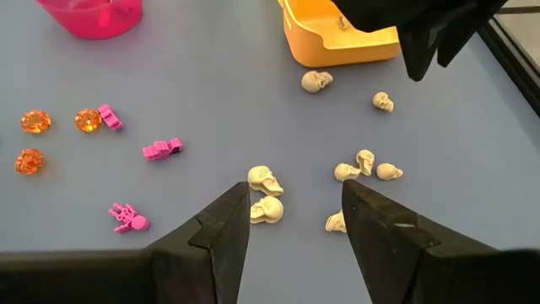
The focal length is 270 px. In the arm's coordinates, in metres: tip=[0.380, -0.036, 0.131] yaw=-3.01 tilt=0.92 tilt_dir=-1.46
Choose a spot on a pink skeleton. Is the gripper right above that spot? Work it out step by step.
Pink skeleton: pixel (126, 214)
Where the gripper would land: (276, 260)
Offset right in the image ≈ -0.124 m
Offset up in the image ≈ 0.033 m
Image right, in the arm's axes = (cos(yaw), sin(yaw)) = (cos(-3.01), sin(-3.01)) = (-0.991, -0.131)
Image up, in the arm's axes = (-sin(yaw), cos(yaw)) = (0.131, -0.991)
Move = offset right * image right + offset up * image up = -0.124 * (-0.991, -0.131) + 0.033 * (0.131, -0.991) = (0.127, -0.016) m
New position = tip + move = (0.380, -0.036) + (0.127, -0.016) = (0.507, -0.052) m
Length of the move = sqrt(0.127^2 + (-0.016)^2) = 0.128 m
Lined up (within 0.02 m)? 0.128 >= 0.02, so no
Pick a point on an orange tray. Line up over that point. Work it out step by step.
Orange tray: pixel (325, 46)
Where the gripper would land: (276, 260)
Offset right in the image ≈ 0.051 m
Offset up in the image ≈ 0.201 m
Image right, in the arm's axes = (cos(yaw), sin(yaw)) = (cos(-3.01), sin(-3.01)) = (-0.991, -0.131)
Image up, in the arm's axes = (-sin(yaw), cos(yaw)) = (0.131, -0.991)
Move = offset right * image right + offset up * image up = 0.051 * (-0.991, -0.131) + 0.201 * (0.131, -0.991) = (-0.024, -0.206) m
New position = tip + move = (0.380, -0.036) + (-0.024, -0.206) = (0.356, -0.242) m
Length of the move = sqrt((-0.024)^2 + (-0.206)^2) = 0.207 m
Lined up before moving (within 0.02 m)? 0.207 >= 0.02, so no
